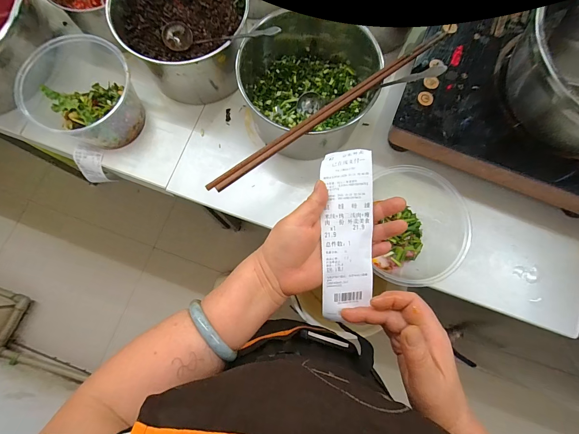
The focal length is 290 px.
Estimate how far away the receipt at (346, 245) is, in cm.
31.9
